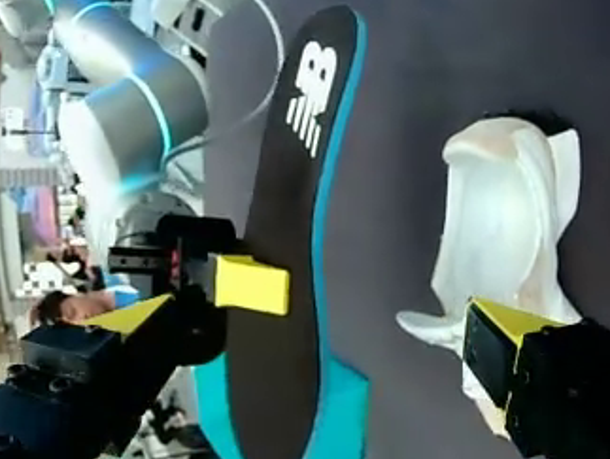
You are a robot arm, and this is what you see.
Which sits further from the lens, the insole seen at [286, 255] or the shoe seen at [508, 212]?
the shoe
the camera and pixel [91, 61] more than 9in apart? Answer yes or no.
yes
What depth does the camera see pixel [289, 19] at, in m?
0.617m
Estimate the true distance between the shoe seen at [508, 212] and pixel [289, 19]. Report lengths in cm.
50.6cm
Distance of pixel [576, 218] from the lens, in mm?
284mm
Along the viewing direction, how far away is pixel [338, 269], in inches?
22.5in
